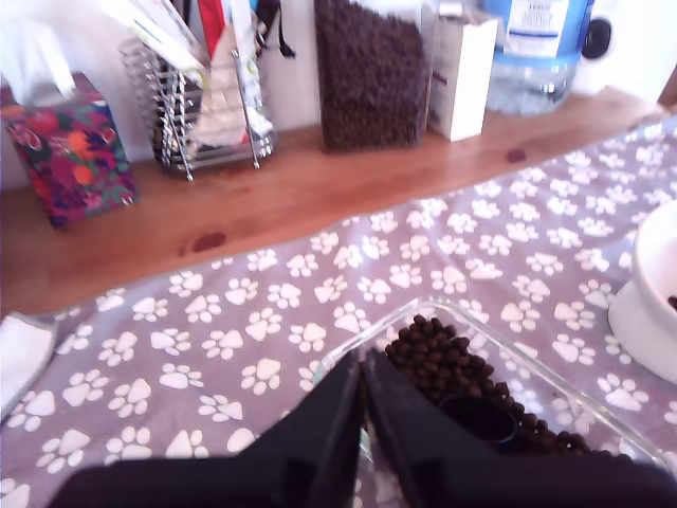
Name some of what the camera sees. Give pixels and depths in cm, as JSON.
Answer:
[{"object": "back wooden ledge", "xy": [264, 202], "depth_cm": 56.5}]

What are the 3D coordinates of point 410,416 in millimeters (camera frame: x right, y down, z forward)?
(13, 30, 92)

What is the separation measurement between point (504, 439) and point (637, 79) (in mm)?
804

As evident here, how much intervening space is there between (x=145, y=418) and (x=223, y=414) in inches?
2.27

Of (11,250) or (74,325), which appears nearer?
(74,325)

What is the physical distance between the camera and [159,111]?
1.865ft

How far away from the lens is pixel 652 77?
2.735 ft

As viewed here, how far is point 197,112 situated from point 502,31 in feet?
1.393

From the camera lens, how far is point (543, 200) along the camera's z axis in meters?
0.547

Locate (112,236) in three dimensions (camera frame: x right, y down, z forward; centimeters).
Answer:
(-25.2, -2.5, 52.1)

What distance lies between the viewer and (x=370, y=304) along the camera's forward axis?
1.395 feet

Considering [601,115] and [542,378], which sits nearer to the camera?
[542,378]

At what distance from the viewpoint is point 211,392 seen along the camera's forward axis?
1.177 feet

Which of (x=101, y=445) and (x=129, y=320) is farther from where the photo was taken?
(x=129, y=320)

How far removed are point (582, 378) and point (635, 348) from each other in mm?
52

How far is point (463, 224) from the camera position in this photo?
51.5 centimetres

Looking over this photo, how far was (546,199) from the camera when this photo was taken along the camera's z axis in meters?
0.546

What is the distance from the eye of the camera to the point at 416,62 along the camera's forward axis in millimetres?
602
